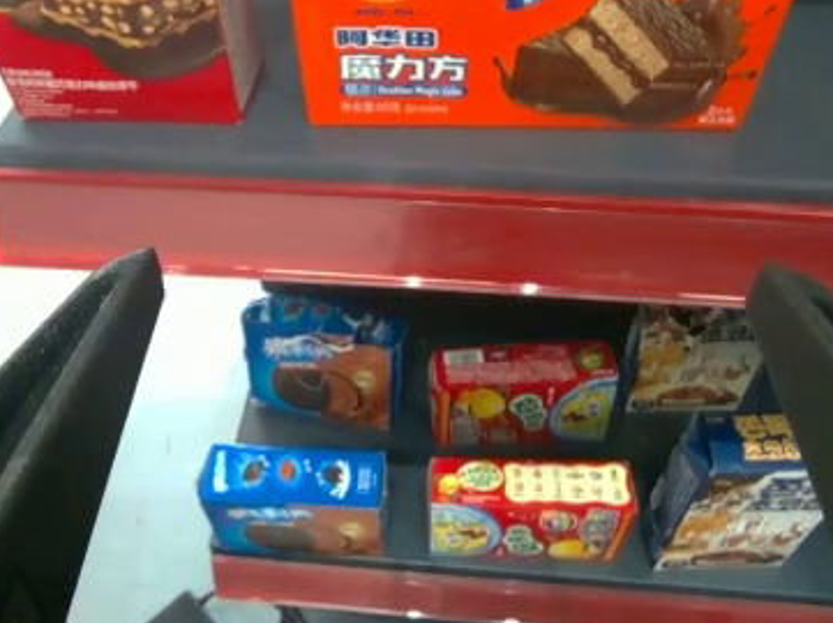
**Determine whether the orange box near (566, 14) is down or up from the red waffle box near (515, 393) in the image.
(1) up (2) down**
1

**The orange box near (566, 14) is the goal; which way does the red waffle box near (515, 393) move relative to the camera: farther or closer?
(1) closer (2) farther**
1

